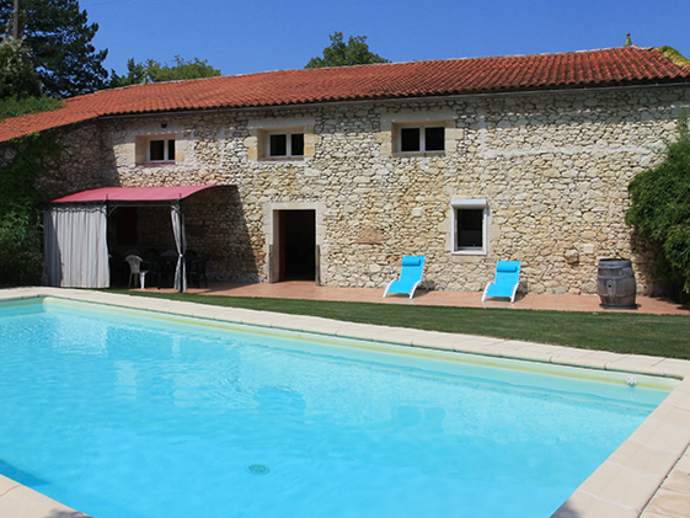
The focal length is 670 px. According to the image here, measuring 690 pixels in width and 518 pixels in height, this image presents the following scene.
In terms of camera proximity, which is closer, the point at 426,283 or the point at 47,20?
the point at 426,283

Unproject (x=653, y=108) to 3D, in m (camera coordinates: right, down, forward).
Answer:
(5.84, -2.84, 13.60)

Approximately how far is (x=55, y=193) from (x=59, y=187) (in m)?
0.19

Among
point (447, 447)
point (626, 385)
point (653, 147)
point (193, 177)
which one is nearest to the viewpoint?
point (447, 447)

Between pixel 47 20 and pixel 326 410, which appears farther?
pixel 47 20

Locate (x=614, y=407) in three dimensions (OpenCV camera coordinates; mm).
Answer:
(2306, 1295, 5990)

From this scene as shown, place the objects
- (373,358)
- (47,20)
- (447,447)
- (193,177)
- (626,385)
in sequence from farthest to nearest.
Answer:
(47,20) → (193,177) → (373,358) → (626,385) → (447,447)

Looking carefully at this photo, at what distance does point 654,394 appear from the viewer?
6159 millimetres

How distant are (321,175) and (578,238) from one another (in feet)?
18.7

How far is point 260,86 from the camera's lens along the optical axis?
17863mm

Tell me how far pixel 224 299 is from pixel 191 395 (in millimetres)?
6522

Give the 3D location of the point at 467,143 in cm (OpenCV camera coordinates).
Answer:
(257, -244, 1477)

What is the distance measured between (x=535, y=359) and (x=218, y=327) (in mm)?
4806

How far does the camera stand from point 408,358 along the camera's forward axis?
780 cm

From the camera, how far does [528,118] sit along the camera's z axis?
1436 centimetres

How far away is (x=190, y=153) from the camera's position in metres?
16.7

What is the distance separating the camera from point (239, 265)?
16410 mm

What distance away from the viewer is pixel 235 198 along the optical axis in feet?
53.9

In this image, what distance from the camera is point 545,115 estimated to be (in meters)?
14.2

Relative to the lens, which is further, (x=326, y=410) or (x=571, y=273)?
(x=571, y=273)

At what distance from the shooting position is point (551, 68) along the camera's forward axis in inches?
622

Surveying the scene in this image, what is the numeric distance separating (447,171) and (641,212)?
3.89 m

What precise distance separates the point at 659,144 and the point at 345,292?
6758 mm
